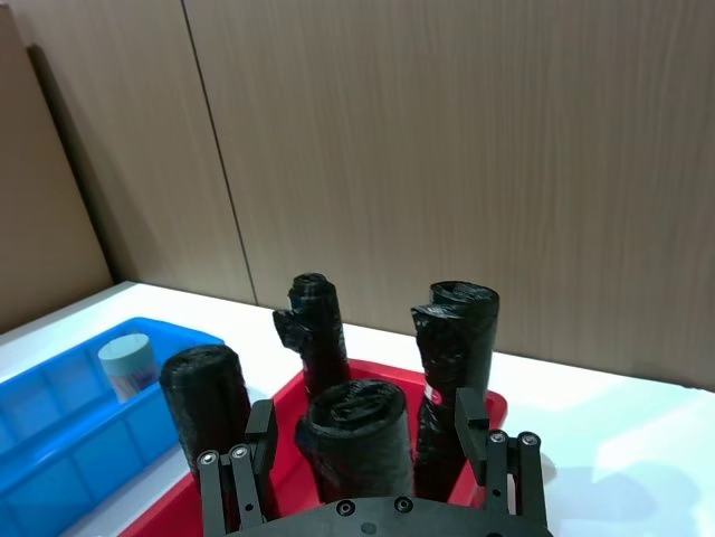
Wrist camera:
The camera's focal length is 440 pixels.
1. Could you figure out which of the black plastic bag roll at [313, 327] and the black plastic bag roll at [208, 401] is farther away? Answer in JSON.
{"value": "black plastic bag roll at [313, 327]"}
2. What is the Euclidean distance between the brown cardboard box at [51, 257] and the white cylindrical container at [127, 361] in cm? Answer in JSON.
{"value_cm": 51.4}
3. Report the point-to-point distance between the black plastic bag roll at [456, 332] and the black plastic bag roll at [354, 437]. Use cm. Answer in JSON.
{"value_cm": 12.0}
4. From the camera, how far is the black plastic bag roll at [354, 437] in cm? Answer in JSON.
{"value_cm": 18.2}
